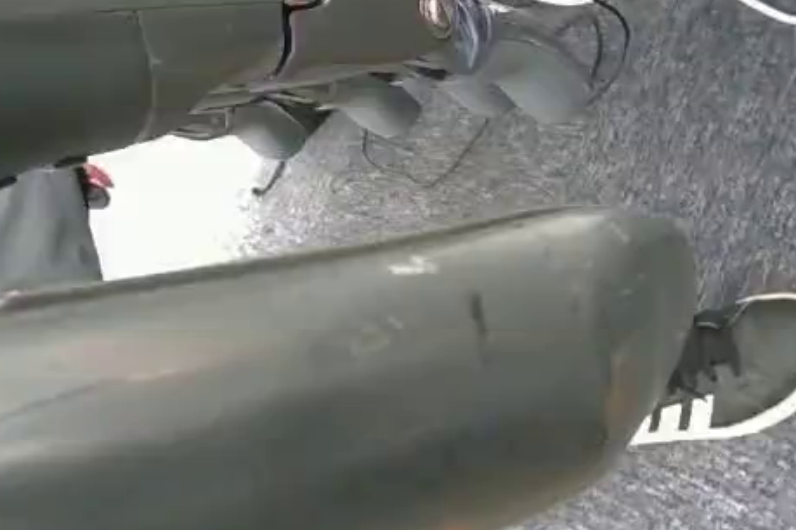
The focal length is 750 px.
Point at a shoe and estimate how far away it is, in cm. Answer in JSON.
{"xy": [765, 343], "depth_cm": 53.8}
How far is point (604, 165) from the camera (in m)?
0.748
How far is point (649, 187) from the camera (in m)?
0.698
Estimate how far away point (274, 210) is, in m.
1.231
